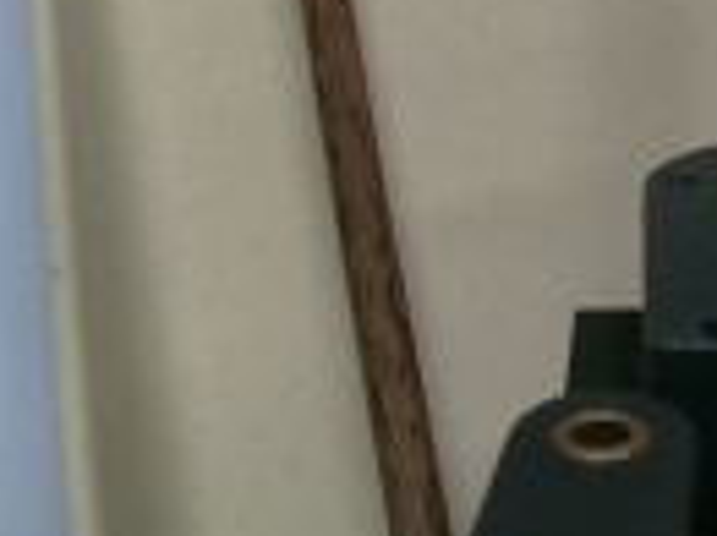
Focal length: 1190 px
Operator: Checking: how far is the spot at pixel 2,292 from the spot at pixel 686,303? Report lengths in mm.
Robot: About 91 mm
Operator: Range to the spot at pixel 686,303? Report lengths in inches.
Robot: About 3.1 in
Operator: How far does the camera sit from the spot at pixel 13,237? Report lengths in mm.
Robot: About 150 mm
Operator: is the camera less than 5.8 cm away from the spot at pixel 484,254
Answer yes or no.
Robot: No
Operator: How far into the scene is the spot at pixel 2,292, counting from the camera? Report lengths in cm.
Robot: About 14.7 cm
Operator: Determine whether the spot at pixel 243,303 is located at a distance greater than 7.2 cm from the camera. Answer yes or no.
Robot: Yes
